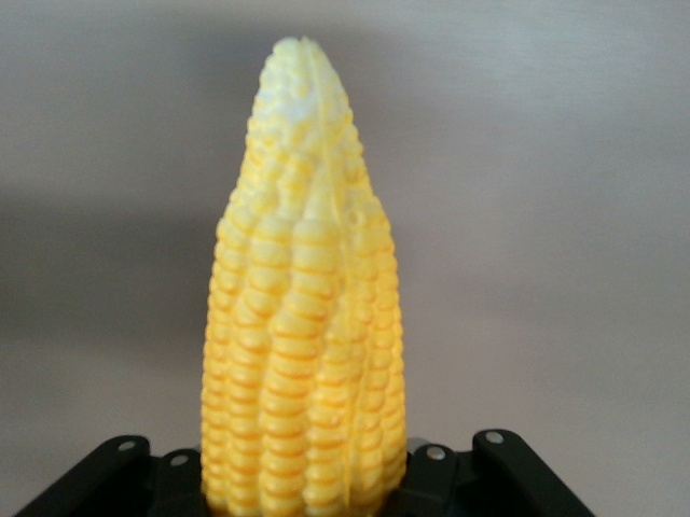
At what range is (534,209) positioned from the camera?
0.24m

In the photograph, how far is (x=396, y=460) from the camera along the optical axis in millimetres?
98

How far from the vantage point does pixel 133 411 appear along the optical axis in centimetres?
36.1

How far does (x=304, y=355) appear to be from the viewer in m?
0.09

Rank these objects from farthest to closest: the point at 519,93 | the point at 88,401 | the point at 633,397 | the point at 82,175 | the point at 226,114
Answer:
the point at 88,401 → the point at 633,397 → the point at 82,175 → the point at 226,114 → the point at 519,93

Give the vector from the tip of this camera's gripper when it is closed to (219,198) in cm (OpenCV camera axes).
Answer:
(-7.0, -9.8, 9.7)

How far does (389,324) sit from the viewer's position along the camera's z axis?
0.10m

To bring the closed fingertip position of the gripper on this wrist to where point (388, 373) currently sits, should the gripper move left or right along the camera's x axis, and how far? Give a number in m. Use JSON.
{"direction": "right", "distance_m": 0.020}

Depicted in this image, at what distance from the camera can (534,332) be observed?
28.0 centimetres

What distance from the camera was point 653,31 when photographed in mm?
198

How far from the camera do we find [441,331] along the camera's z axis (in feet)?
0.94

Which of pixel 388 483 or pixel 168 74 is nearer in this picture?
pixel 388 483

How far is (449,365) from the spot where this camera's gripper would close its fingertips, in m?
0.16

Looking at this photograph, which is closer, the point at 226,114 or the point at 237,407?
the point at 237,407

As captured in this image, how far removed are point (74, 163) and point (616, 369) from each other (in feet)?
1.26

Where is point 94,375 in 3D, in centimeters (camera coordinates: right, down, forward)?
(-21.2, 9.6, 34.5)

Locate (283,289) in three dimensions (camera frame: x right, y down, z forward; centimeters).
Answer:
(-1.3, 0.6, 8.6)

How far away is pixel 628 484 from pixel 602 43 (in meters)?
0.33

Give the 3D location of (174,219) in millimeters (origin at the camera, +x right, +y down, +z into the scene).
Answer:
(-113, -27, 272)

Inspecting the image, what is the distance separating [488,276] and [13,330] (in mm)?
368

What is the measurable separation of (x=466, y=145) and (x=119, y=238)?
0.763 feet

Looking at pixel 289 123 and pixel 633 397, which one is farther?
pixel 633 397

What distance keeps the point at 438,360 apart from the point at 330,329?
231 millimetres

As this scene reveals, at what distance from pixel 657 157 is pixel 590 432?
20.9 centimetres

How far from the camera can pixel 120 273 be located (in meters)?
0.30

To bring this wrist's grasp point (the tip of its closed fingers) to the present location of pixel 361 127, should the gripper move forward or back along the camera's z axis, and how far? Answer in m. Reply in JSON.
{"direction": "forward", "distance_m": 0.069}

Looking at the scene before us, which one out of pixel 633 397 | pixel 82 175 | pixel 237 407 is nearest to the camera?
pixel 237 407
